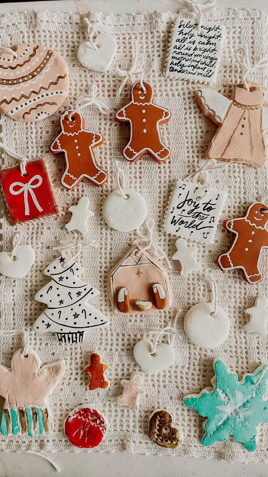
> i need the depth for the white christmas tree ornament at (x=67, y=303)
about 47.5 centimetres
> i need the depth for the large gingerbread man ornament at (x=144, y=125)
about 46.8 centimetres
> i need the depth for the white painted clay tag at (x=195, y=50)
about 47.7 centimetres
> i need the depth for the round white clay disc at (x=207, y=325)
about 46.9 centimetres
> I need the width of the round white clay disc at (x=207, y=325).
about 4.9 centimetres
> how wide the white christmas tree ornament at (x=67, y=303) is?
about 6.7 centimetres
